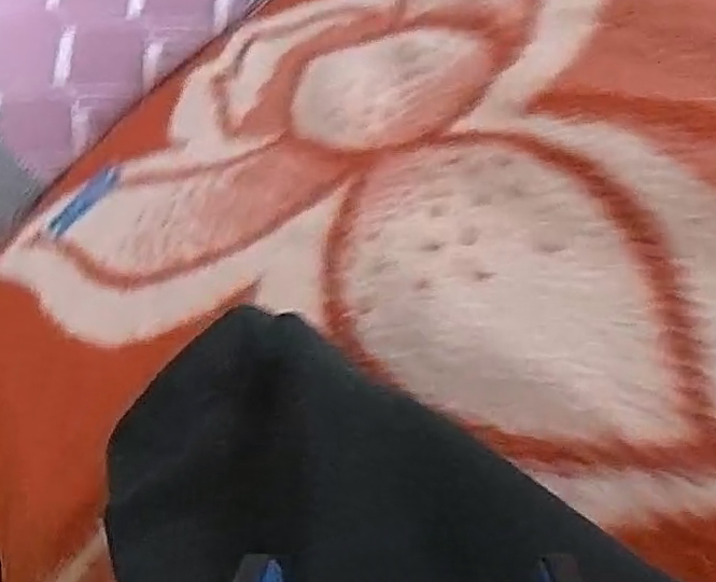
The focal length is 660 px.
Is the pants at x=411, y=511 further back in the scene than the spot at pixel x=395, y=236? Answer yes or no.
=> no
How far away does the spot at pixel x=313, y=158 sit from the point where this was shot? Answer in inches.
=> 17in from the camera.
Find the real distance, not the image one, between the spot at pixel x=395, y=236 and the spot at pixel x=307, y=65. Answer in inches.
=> approx 11in
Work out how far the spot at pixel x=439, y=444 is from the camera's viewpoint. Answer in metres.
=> It's roughly 0.21m from the lens.
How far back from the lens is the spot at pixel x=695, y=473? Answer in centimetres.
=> Maybe 18cm.
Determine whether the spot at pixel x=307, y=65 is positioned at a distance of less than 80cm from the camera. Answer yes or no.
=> yes
